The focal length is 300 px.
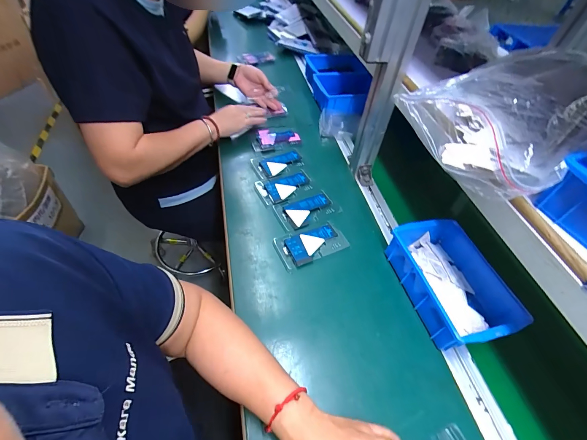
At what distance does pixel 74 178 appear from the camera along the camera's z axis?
1638 millimetres

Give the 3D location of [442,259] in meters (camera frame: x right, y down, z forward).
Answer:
(0.265, 0.070, 0.536)

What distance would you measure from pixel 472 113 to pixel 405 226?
199 mm

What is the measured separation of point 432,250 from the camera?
546mm

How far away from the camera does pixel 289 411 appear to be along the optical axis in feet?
1.09

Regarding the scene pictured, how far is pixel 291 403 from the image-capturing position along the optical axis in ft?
1.11

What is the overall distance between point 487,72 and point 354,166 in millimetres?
349

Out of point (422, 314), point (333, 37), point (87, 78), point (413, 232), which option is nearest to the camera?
point (422, 314)

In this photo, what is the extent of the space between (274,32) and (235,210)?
0.92 metres

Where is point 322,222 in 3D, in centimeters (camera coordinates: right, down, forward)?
(5.7, 0.4, 58.8)

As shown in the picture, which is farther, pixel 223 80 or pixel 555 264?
pixel 223 80

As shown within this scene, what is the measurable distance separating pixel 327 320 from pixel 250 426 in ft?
0.57

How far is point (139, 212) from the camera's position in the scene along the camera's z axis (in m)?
0.81

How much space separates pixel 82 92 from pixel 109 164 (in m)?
0.20

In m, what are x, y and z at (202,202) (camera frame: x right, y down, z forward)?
(-0.242, -0.048, 0.802)

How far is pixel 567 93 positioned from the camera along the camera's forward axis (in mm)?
354

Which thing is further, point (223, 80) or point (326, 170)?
point (223, 80)

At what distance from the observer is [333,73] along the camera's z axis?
870mm

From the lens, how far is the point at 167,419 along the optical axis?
28.0cm

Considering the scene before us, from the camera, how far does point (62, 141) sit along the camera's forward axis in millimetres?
1546

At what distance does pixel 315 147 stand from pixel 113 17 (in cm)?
47.0

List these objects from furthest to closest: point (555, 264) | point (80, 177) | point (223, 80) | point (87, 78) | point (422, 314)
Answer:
1. point (80, 177)
2. point (223, 80)
3. point (87, 78)
4. point (422, 314)
5. point (555, 264)

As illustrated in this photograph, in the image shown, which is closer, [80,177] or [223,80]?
[223,80]
